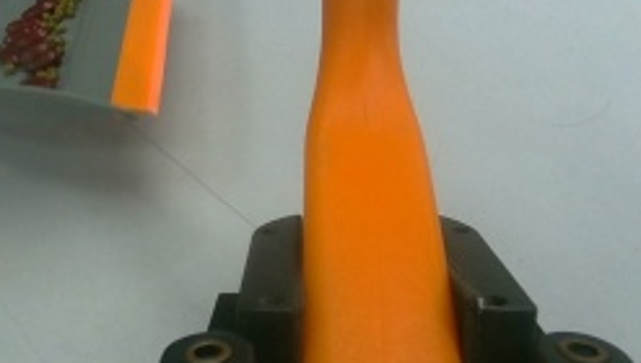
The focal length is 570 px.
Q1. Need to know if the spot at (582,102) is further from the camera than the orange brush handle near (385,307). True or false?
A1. true

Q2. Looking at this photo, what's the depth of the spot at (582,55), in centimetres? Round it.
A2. 31

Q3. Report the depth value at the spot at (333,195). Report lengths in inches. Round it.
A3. 4

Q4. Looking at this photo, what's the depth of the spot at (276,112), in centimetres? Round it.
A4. 28

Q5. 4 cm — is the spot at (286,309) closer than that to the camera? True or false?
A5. false

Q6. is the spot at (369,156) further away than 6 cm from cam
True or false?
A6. true

